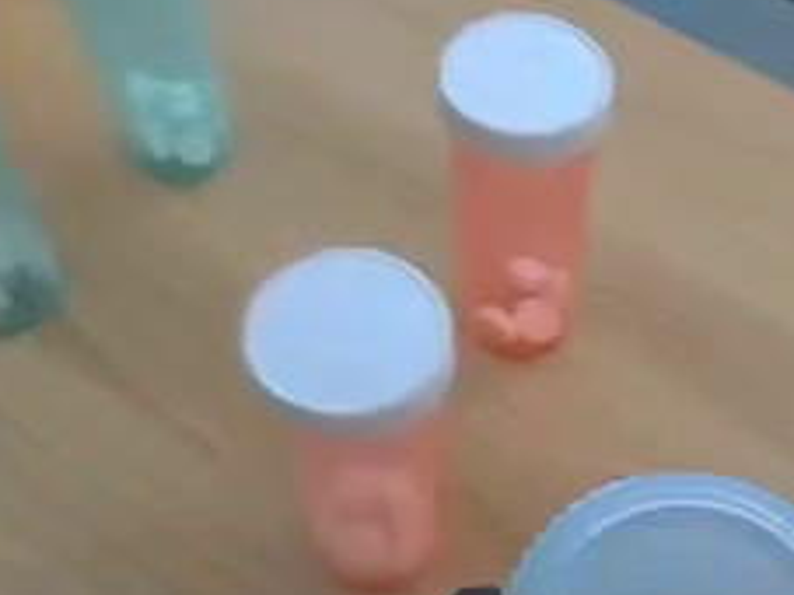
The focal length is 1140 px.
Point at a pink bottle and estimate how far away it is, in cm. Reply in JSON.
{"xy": [526, 71], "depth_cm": 17.0}
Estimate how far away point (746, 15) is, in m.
1.805
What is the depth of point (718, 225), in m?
0.239
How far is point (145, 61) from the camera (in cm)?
20.7
